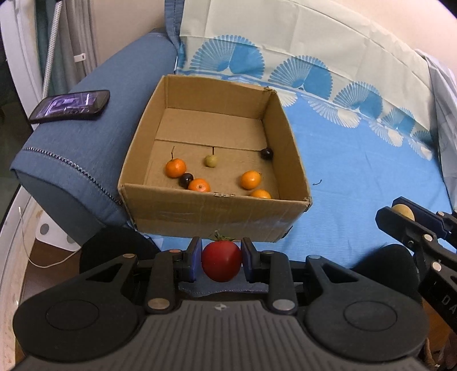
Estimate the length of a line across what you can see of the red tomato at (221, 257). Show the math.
Physical size ≈ 2.9 cm
Edges: (221, 240), (221, 282)
Size in the image = 282 − 240 = 42 px
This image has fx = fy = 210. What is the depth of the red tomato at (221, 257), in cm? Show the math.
Depth = focal length × physical size ÷ size in the image = 210 × 2.9 ÷ 42 = 14.5 cm
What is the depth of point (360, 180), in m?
0.523
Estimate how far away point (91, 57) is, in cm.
72.1
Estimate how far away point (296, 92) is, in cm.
72.5
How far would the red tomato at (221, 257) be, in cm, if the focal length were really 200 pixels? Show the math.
Depth = focal length × physical size ÷ size in the image = 200 × 2.9 ÷ 42 = 13.8 cm
